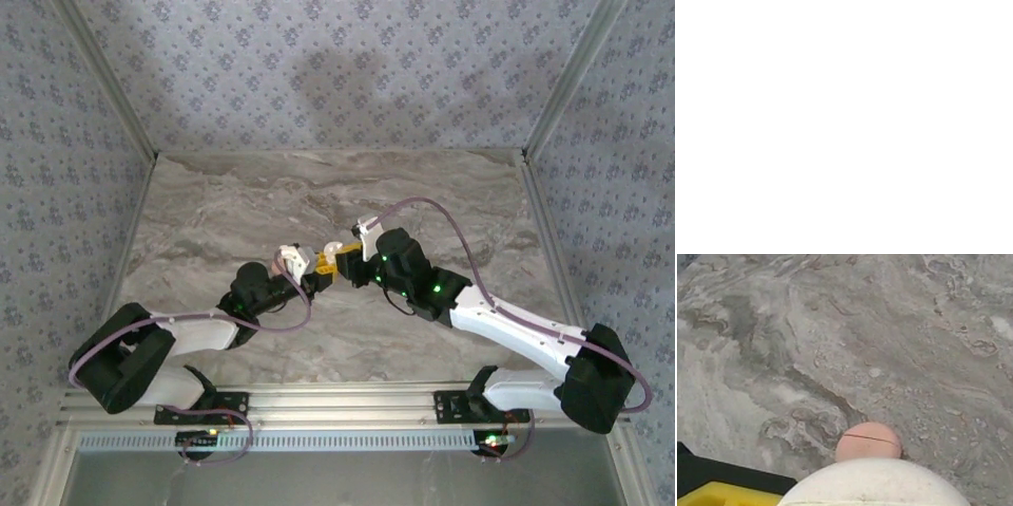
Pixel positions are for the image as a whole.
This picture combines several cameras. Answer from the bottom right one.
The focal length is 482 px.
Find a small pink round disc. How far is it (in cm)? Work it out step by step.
Location: (868, 440)
Endpoints: (839, 443), (899, 439)
Size in the image = √((899 - 839)² + (443 - 439)²) = 60 px
Real size ≈ 4.6 cm
Depth = focal length × real size / size in the image = 482 × 4.6 / 60 = 37.0 cm
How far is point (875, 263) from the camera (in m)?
0.51
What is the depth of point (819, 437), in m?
0.39
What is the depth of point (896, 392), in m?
0.40
